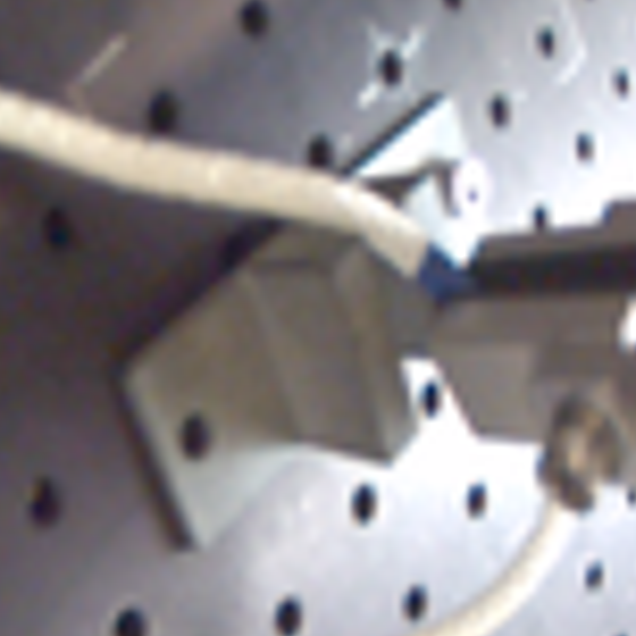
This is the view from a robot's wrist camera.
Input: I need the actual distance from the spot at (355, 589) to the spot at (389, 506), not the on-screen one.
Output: 1.6 cm
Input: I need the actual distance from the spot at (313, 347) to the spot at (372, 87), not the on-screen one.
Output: 5.1 cm
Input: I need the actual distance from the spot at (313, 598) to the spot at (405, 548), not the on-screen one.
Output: 2.6 cm
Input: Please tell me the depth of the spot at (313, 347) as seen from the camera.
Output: 15.3 cm
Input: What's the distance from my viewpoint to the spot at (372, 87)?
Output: 18.2 cm
